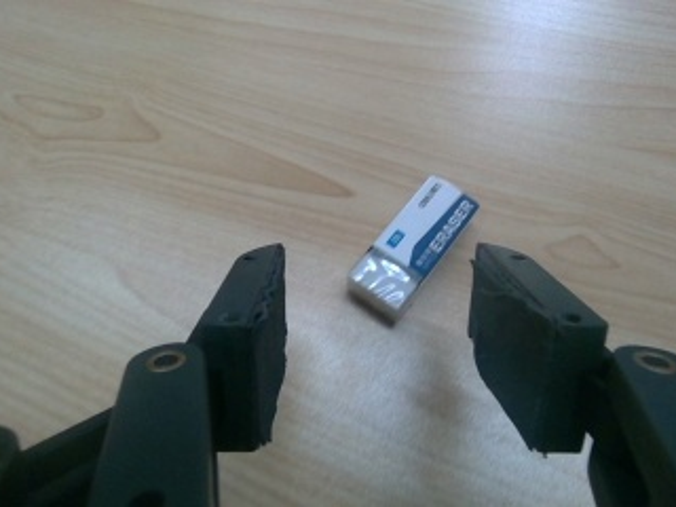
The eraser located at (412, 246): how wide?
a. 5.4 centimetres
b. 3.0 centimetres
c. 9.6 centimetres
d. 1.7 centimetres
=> d
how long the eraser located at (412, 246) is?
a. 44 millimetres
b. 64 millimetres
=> a
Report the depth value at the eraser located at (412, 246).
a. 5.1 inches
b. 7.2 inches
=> a
